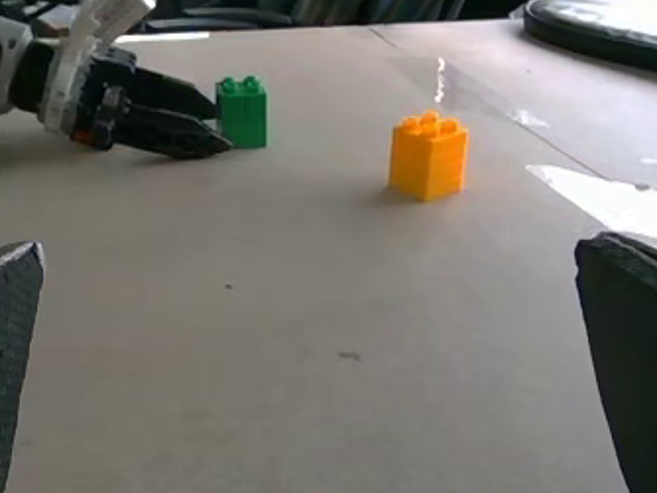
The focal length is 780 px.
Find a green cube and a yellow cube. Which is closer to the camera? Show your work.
Green cube: at (242, 99), depth ≈ 48.4 cm
Yellow cube: at (429, 142), depth ≈ 41.9 cm
Depths: 41.9 < 48.4
Answer: yellow cube
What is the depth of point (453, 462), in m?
0.25
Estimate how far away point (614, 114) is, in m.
0.57
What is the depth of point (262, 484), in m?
0.24
